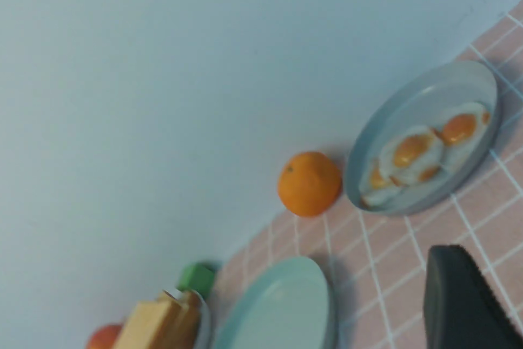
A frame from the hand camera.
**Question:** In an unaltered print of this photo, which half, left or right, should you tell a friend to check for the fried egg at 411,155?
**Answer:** right

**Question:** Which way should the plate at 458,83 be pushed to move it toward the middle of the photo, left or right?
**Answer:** left

